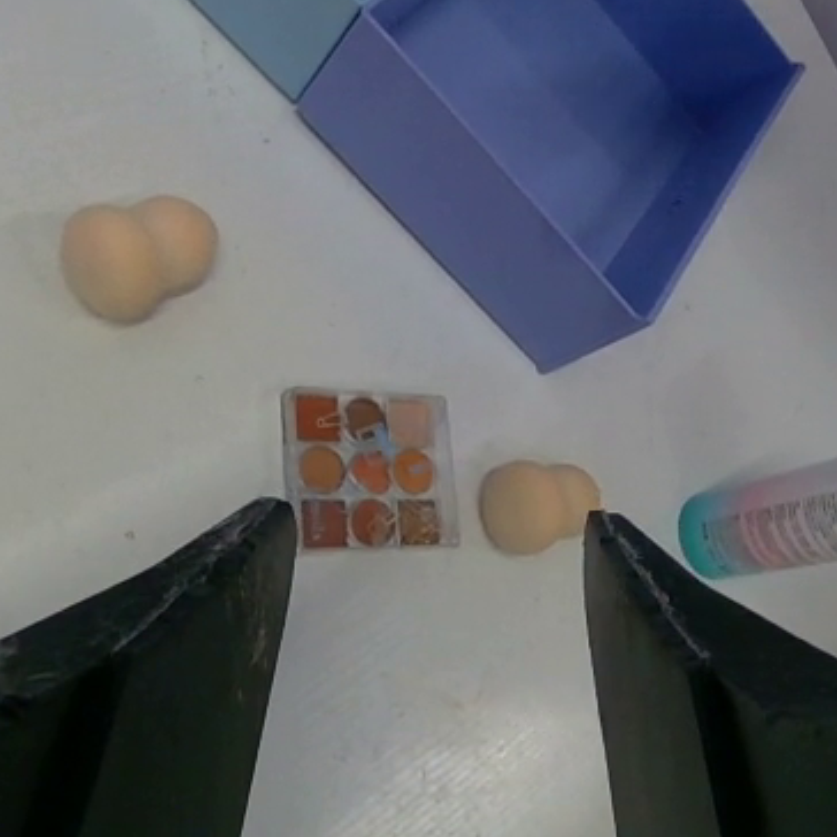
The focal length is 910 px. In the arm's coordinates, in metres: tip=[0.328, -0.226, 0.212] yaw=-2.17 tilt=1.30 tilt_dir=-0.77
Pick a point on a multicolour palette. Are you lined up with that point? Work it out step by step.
Multicolour palette: at (369, 465)
Spot straight below the gripper: (143, 653)
Gap right in the image ~ 0.075 m
Gap up in the image ~ 0.079 m
Image right, in the arm's axes = (cos(yaw), sin(yaw)) = (cos(-2.17), sin(-2.17)) = (-0.564, -0.826)
Image up, in the arm's axes = (-sin(yaw), cos(yaw)) = (0.826, -0.564)
Move = gap right * image right + gap up * image up = 0.075 * (-0.564, -0.826) + 0.079 * (0.826, -0.564) = (0.023, -0.107) m
Goal = tip + move = (0.328, -0.226) + (0.023, -0.107) = (0.351, -0.333) m
Length of the move = sqrt(0.023**2 + (-0.107)**2) = 0.109 m
Lined up (within 0.02 m)? 0.109 >= 0.02, so no
